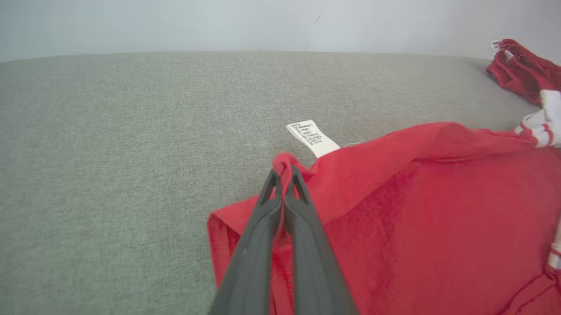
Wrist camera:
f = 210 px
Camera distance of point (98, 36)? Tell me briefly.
Measured from the camera, point (98, 36) is 368 mm away.

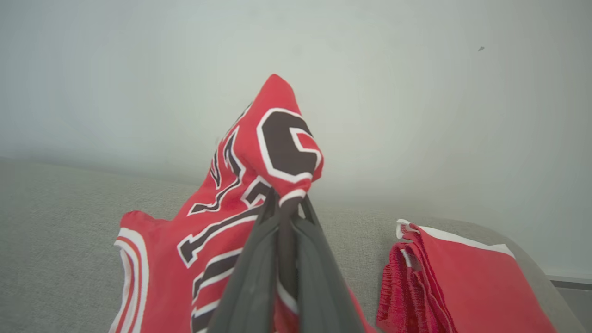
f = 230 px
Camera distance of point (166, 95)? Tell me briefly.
Measured from the camera, point (166, 95) is 386 mm away.

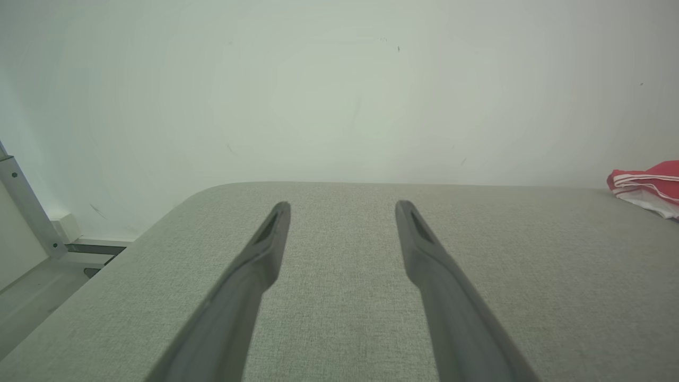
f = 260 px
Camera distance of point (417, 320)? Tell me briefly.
Measured from the camera, point (417, 320) is 229 mm away.

